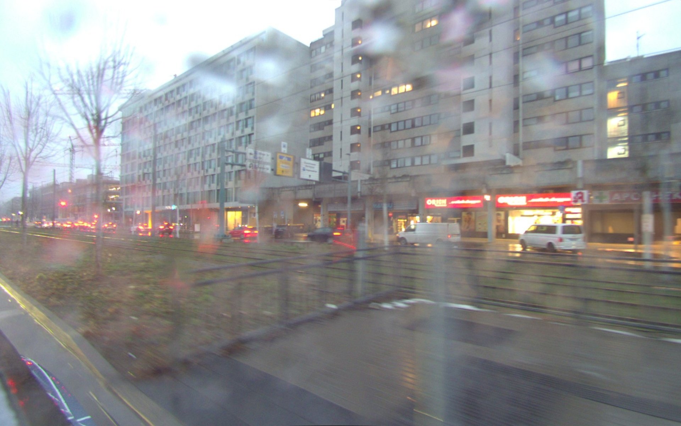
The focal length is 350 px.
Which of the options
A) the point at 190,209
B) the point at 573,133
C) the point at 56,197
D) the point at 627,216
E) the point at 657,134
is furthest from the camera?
the point at 190,209

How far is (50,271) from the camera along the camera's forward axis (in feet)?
31.5

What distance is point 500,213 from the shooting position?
125ft

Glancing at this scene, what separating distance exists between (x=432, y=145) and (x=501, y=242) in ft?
65.7

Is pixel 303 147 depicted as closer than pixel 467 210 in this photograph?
Yes

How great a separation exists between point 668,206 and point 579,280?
3273 millimetres

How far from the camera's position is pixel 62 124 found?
8.26 metres

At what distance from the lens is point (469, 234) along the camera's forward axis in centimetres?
3994

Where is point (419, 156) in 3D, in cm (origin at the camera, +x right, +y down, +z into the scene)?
(1213, -777, 5105)

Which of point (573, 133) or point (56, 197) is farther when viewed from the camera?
point (56, 197)

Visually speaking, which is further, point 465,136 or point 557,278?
point 465,136

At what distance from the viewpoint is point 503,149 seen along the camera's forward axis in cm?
4116

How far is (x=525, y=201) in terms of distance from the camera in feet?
103

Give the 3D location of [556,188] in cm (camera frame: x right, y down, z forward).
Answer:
(2164, -221, 3460)

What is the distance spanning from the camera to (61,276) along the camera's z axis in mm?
8687

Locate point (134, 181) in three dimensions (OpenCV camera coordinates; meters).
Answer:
(-20.76, -3.08, 36.71)

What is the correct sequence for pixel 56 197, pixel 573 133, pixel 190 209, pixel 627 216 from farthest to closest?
pixel 190 209
pixel 56 197
pixel 573 133
pixel 627 216

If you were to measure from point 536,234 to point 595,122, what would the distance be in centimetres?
2107

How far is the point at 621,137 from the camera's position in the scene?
139ft

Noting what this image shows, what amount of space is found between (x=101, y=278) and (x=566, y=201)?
32487 millimetres

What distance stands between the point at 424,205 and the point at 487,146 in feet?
39.1

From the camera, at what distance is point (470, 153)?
144 feet

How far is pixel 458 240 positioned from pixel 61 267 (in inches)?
966
